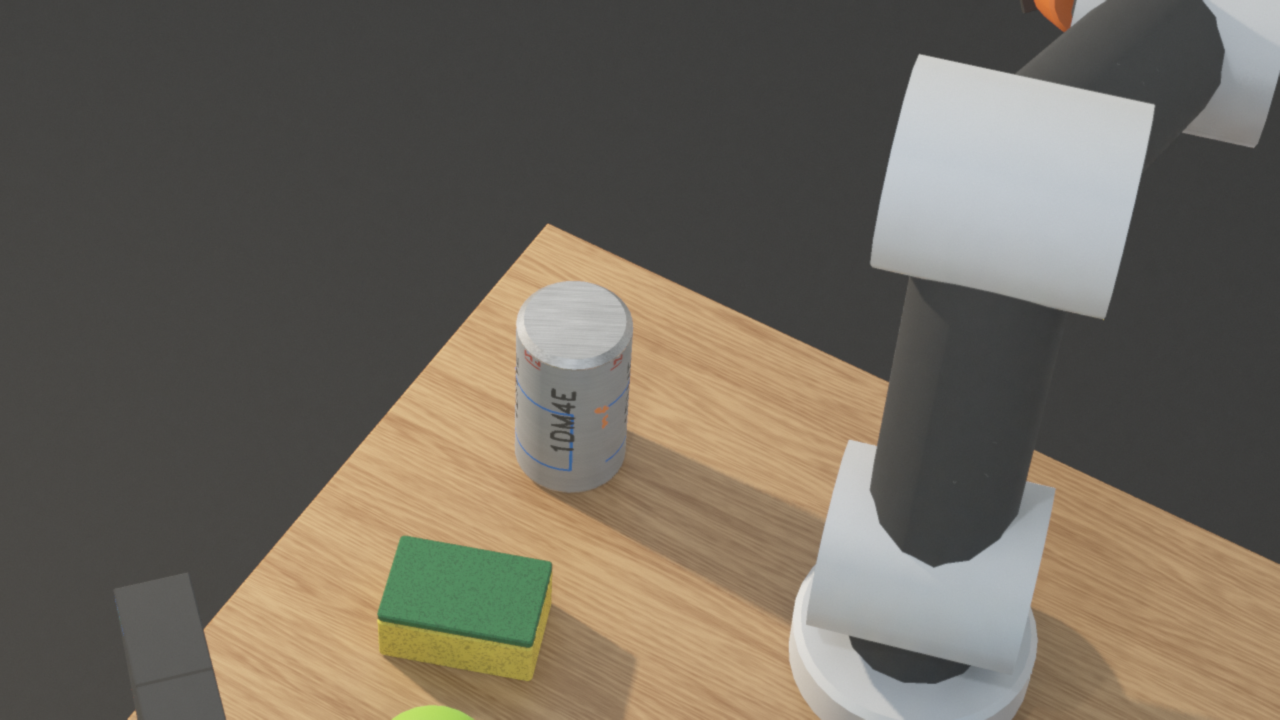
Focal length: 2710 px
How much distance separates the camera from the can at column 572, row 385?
Approximately 1.52m.
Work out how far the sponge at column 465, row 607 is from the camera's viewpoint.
Approximately 1.50m.
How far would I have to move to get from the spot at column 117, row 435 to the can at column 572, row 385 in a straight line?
Approximately 1.17m.
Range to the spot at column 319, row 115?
Approximately 2.88m.
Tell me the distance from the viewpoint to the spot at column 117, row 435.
Approximately 2.59m.
